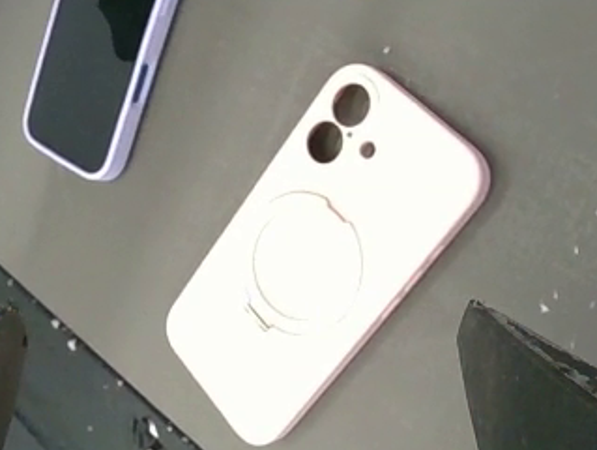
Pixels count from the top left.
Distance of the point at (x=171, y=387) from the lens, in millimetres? 340 mm
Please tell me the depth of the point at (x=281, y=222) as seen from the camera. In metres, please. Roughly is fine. 0.29 m
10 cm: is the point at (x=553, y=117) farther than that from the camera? Yes
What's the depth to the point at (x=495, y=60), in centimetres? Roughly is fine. 26 cm
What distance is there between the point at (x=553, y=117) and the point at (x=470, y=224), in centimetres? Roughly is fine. 5 cm
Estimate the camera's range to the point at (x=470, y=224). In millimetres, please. 265 mm
